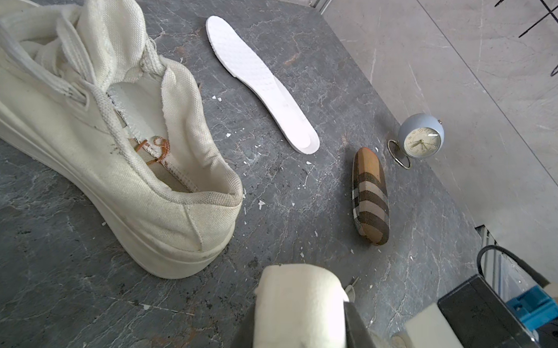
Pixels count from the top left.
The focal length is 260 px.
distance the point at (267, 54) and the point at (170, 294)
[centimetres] 37.9 cm
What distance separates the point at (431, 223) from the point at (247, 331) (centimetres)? 52.6 cm
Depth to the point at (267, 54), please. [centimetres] 45.6 cm
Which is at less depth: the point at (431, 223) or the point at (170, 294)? the point at (170, 294)
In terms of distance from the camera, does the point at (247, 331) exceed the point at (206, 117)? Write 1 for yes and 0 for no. 0
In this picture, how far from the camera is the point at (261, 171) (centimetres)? 32.4 cm
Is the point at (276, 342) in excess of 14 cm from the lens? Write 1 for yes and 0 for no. 0
